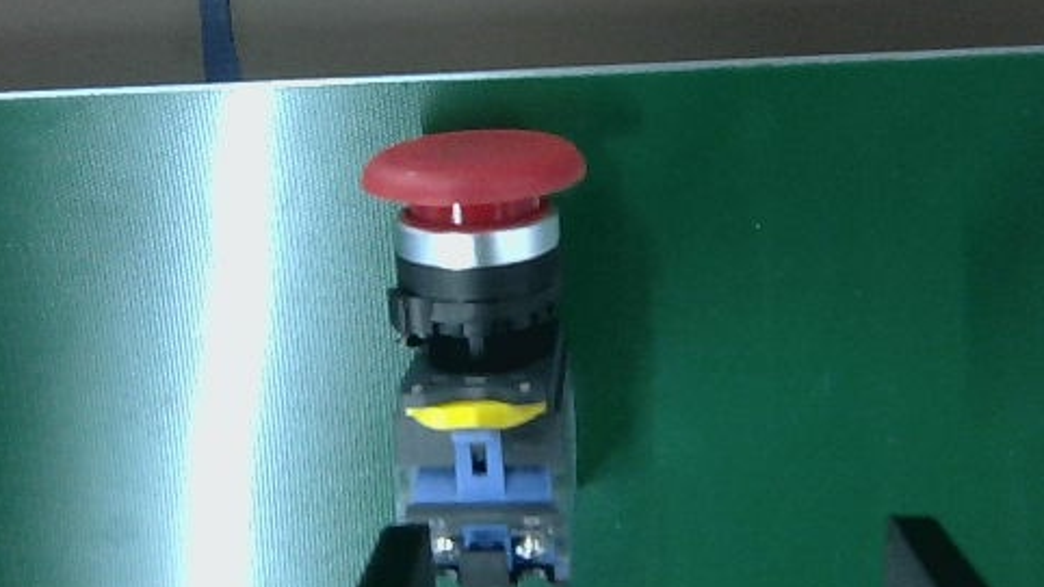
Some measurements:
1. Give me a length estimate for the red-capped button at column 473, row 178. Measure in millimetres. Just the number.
40
